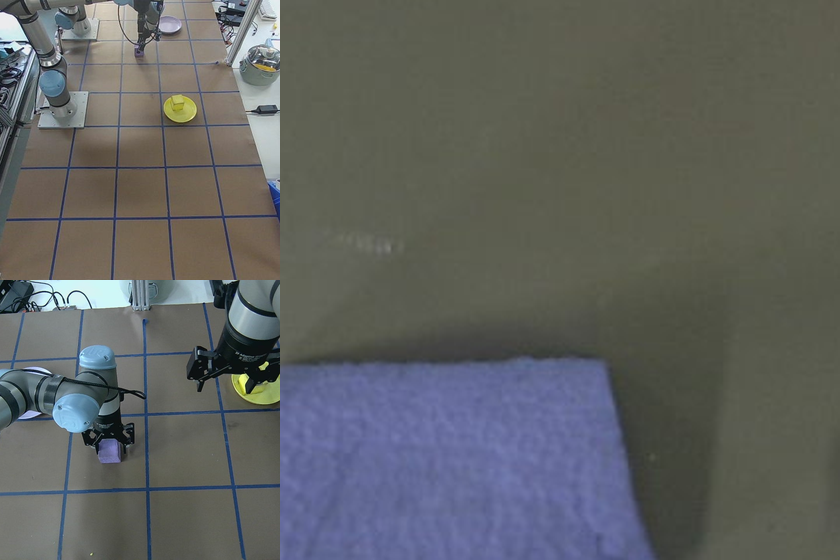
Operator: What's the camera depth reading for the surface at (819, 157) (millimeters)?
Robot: approximately 149 millimeters
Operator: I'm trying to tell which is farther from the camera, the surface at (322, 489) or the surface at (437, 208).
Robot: the surface at (437, 208)
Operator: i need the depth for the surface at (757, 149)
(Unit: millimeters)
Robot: approximately 147 millimeters
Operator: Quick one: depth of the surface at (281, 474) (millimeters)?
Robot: approximately 127 millimeters
